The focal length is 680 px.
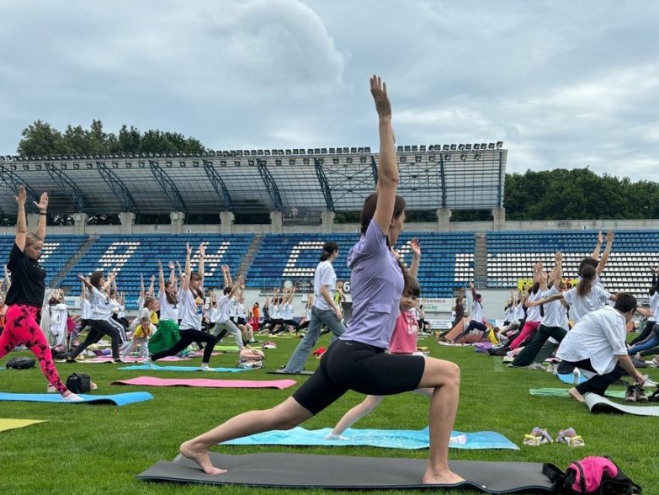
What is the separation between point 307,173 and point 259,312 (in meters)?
12.9

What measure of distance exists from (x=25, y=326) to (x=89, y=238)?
147 ft

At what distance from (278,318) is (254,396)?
23.5m

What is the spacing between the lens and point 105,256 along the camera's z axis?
48730 millimetres

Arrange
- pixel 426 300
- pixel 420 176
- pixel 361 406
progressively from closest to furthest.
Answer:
1. pixel 361 406
2. pixel 426 300
3. pixel 420 176

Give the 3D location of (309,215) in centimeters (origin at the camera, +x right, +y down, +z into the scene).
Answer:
(-147, -237, 5098)

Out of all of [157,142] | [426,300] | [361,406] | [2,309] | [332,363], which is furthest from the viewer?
[157,142]

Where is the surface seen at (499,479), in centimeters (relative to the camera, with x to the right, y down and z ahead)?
(119, 162, 462)

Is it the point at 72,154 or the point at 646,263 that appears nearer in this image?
the point at 646,263

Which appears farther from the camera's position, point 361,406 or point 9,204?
point 9,204

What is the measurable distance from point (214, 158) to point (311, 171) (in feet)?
21.4

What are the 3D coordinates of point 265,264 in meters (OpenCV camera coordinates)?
(-4.29, 1.19, 46.11)

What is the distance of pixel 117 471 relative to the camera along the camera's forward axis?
4.94 meters

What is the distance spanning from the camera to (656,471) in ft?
16.2

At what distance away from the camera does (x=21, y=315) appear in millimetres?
8799

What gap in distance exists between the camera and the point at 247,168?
46.7m

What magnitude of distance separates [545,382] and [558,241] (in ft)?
114

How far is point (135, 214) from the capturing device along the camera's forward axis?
53346mm

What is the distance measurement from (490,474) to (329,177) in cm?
4249

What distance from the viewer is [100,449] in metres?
5.70

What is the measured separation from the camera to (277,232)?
4995cm

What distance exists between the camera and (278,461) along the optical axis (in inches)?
205

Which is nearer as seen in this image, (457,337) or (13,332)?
(13,332)
